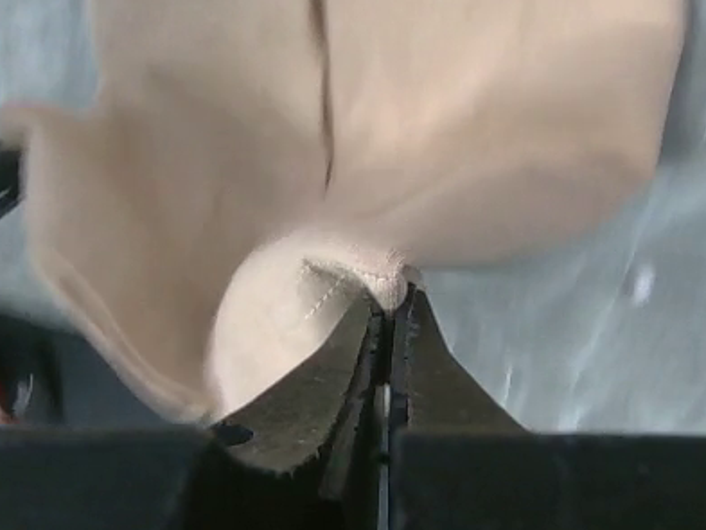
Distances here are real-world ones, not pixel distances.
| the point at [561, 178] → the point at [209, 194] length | 0.14 meters. |
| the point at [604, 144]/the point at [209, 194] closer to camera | The point at [604, 144]. |
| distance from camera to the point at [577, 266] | 0.22 meters. |
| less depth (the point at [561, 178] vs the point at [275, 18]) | The point at [561, 178]. |
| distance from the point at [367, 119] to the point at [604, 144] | 0.08 meters. |
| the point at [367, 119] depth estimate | 0.24 meters. |
